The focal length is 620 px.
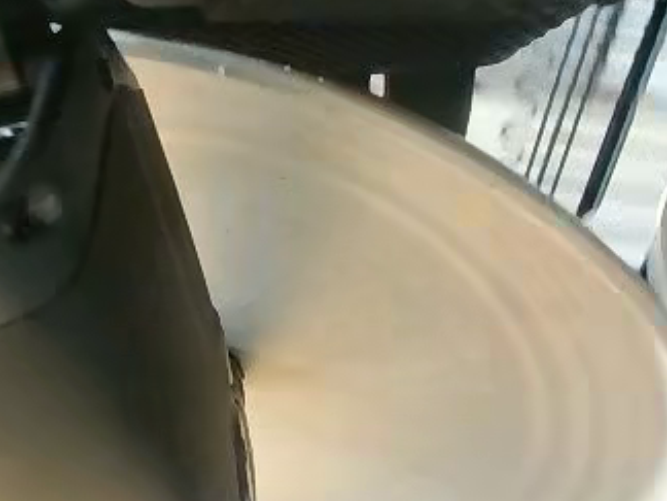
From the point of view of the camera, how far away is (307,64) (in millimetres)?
81

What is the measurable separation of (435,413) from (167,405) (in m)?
0.075

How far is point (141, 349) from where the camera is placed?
63mm

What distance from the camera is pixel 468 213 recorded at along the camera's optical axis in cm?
9.4

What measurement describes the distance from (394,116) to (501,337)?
47 millimetres

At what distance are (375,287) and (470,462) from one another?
0.051 metres

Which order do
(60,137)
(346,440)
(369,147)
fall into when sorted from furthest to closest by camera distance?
1. (346,440)
2. (369,147)
3. (60,137)

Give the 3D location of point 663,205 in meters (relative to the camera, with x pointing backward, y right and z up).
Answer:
(-0.367, 0.178, 0.023)

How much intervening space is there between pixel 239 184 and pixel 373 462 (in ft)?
0.251

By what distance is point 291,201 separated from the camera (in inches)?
4.14

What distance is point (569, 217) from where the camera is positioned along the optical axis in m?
0.094

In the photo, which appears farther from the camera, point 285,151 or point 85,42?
point 285,151

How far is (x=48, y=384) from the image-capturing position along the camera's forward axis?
5.8 centimetres

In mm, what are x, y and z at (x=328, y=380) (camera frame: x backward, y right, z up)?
(-131, -1, -28)

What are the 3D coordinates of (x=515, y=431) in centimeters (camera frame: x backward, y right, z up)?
(-12.7, 3.6, -3.7)

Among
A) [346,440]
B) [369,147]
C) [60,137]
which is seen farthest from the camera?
[346,440]

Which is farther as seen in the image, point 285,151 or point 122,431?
point 285,151

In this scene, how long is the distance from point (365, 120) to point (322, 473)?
0.313ft

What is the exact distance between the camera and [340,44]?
74 millimetres

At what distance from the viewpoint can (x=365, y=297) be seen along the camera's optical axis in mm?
116

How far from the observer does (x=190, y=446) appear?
7.4cm

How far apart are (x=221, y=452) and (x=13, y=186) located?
4.8cm

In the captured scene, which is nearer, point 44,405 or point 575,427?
point 44,405
